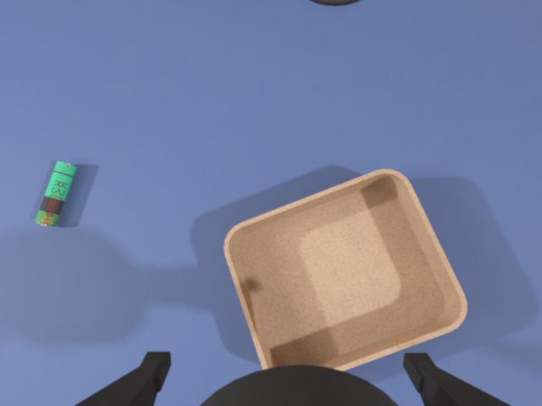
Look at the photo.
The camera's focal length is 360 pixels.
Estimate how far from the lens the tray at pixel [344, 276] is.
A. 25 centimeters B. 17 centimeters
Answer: A. 25 centimeters
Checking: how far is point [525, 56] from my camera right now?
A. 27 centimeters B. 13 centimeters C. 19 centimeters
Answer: A. 27 centimeters
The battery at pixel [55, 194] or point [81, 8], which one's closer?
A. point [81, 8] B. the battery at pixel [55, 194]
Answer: B. the battery at pixel [55, 194]
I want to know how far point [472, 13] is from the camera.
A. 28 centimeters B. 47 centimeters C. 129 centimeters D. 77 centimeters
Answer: A. 28 centimeters
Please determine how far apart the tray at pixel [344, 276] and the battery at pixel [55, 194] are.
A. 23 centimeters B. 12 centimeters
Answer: A. 23 centimeters
